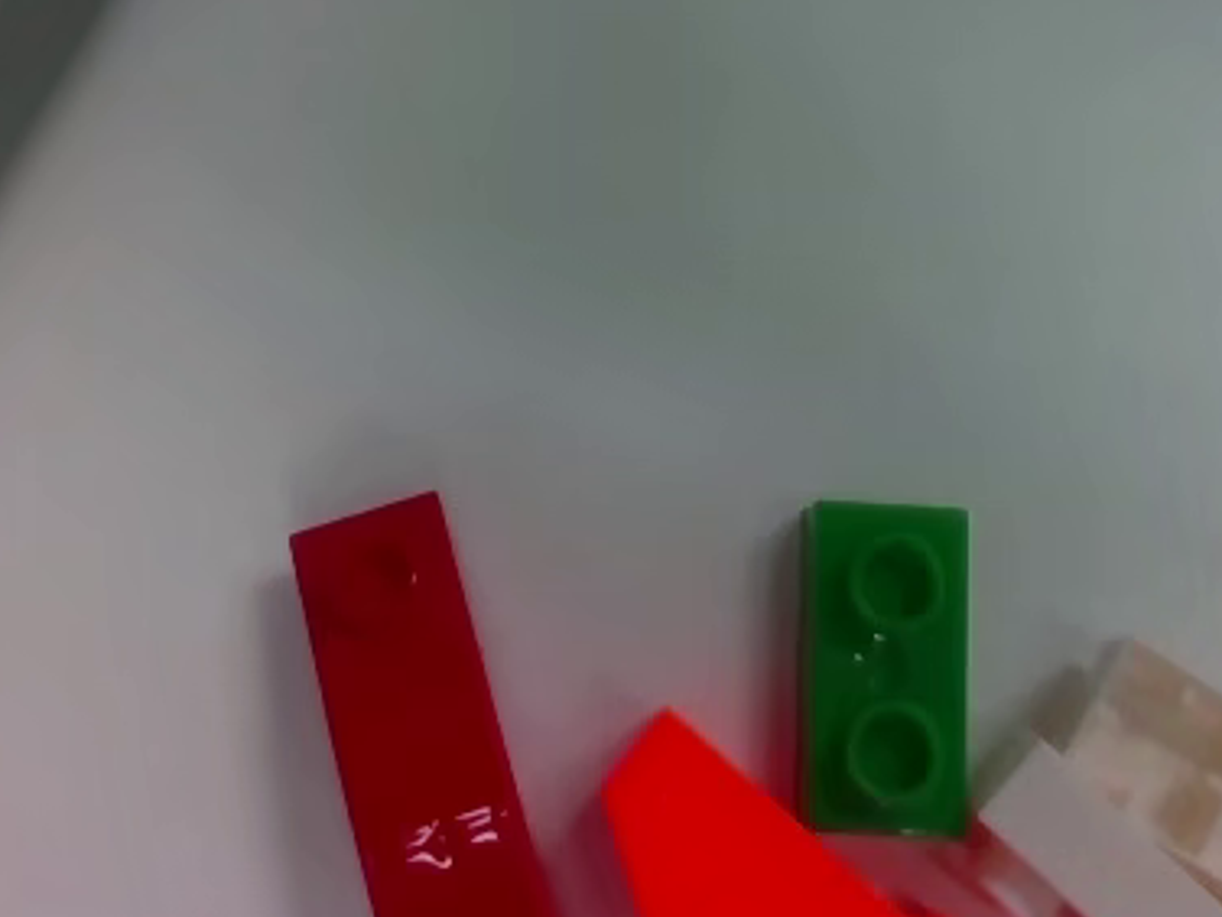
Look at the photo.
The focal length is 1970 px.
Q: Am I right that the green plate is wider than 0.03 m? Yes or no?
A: no
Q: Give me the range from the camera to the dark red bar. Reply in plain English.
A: The dark red bar has a depth from the camera of 0.184 m.
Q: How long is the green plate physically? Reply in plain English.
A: The overall length of the green plate works out to 0.030 m.
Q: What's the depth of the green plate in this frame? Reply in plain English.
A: As far as I can tell, the green plate is 0.190 m from the camera.
